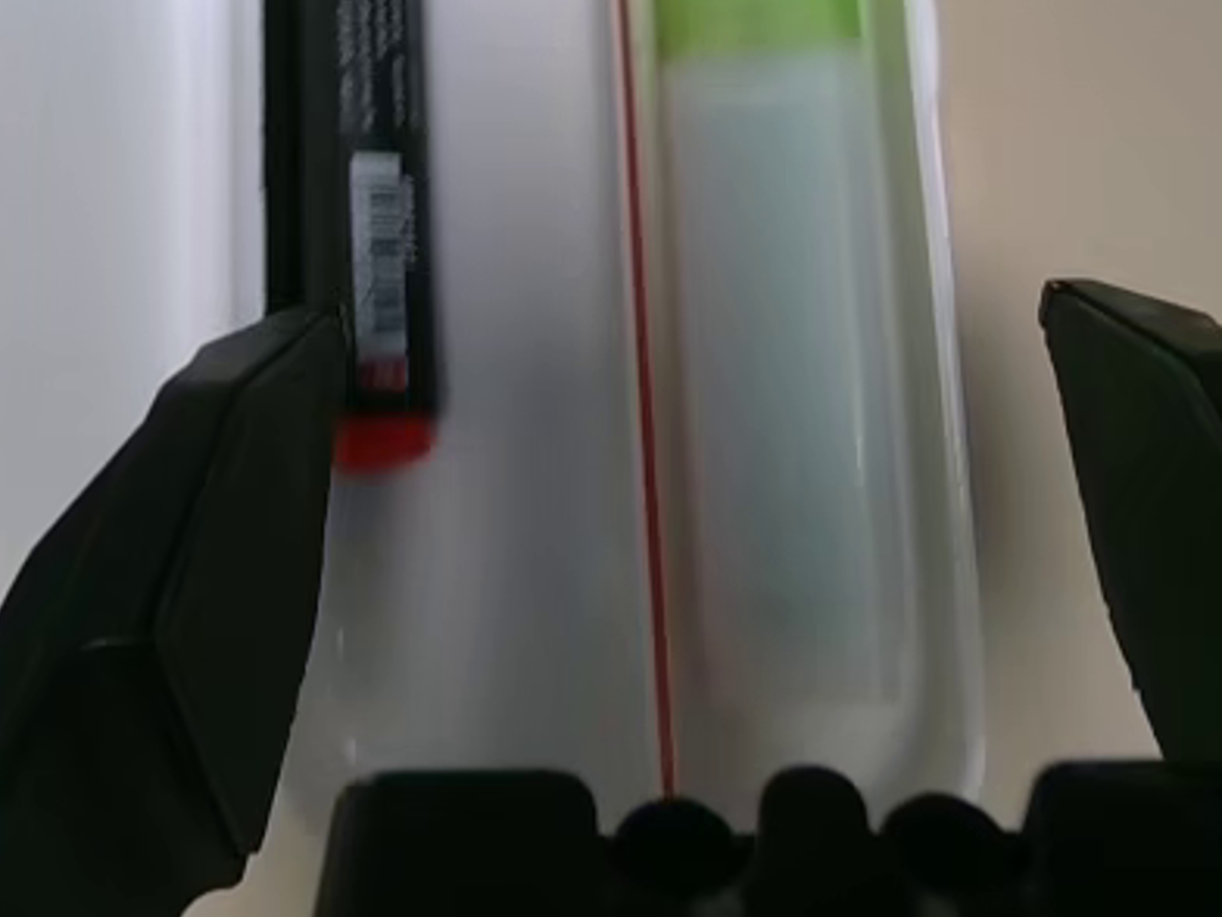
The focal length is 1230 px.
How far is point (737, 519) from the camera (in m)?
0.150
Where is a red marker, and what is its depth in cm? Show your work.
Position in the image: (366, 179)
Endpoints: (298, 22), (420, 17)
Size in pixels = sqrt((420 - 298)^2 + (22 - 17)^2) = 122 px
True size: about 1.6 cm
Distance from the camera = focal length * true size / size in pixels = 1230 * 1.6 / 122 = 16.1 cm
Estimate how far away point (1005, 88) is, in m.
0.158
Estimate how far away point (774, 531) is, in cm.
14.9
